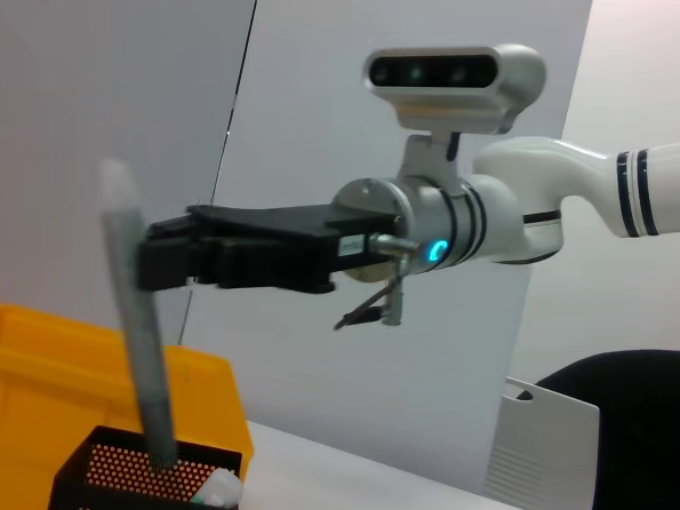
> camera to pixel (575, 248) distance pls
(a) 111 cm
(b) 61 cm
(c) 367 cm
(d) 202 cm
(d)
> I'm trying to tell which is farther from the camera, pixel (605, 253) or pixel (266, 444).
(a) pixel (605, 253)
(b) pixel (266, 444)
(a)
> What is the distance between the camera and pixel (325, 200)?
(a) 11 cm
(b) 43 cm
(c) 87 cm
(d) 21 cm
(c)
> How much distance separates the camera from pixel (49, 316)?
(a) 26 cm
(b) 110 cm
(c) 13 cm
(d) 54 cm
(d)
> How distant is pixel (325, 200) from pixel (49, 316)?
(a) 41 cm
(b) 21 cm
(a)
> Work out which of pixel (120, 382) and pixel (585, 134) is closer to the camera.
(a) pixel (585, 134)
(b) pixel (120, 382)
(b)
